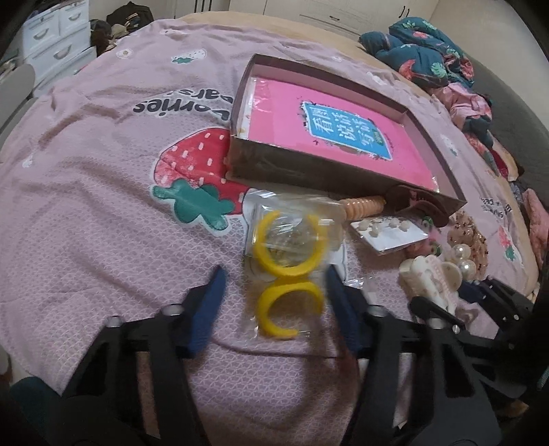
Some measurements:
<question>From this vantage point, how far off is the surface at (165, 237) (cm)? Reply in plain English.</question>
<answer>The z-distance from the camera to the surface at (165, 237) is 12.0cm.</answer>
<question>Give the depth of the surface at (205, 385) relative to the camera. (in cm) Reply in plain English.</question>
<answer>Measured from the camera, the surface at (205, 385) is 8.4cm away.</answer>
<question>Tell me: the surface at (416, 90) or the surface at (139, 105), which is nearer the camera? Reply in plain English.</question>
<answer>In the comparison between the surface at (416, 90) and the surface at (139, 105), the closer to the camera is the surface at (139, 105).</answer>
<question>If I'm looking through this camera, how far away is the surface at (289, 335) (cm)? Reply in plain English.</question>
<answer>The image puts the surface at (289, 335) at a depth of 11.0cm.</answer>
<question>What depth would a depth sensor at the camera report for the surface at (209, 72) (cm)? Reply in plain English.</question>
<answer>The camera sees the surface at (209, 72) at a depth of 23.2cm.</answer>
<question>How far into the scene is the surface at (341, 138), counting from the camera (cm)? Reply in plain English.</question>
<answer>As far as I can tell, the surface at (341, 138) is 23.2cm from the camera.</answer>
